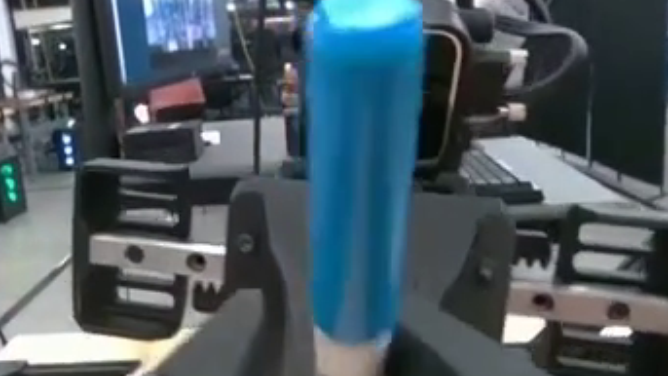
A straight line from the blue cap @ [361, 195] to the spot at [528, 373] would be 3 cm long.
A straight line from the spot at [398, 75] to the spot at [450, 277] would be 11 cm long.
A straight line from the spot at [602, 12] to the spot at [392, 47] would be 450 cm long.
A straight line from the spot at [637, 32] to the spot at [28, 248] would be 397 cm long.
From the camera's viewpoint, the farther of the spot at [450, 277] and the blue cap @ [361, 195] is the spot at [450, 277].
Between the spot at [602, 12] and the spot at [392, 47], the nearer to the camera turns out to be the spot at [392, 47].
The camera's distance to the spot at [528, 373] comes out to 8 cm.
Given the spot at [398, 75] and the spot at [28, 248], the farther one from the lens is the spot at [28, 248].
